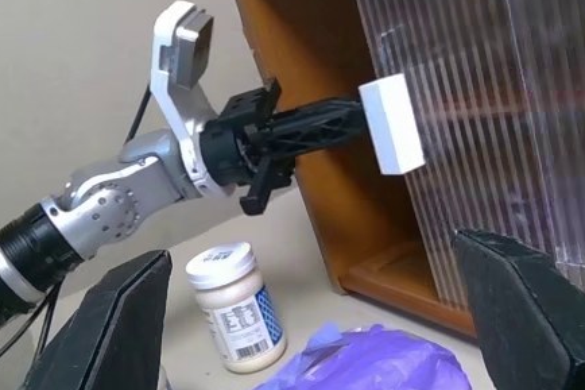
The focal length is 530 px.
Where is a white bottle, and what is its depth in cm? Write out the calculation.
Location: (232, 294)
Endpoints: (214, 249), (260, 368)
Apparent size = √((260 − 214)² + (368 − 249)²) = 128 px
Real size ≈ 10.4 cm
Distance = focal length × real size ÷ apparent size = 530 × 10.4 ÷ 128 = 43.1 cm
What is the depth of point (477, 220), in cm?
32.4
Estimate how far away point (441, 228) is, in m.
0.354
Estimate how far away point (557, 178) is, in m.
0.271
